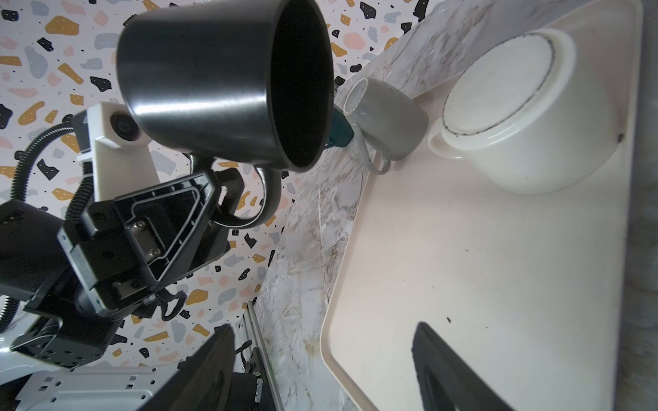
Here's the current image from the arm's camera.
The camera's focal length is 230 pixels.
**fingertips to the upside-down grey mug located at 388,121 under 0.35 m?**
yes

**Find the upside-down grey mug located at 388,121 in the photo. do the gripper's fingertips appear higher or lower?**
lower

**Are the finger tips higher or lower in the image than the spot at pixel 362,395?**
higher

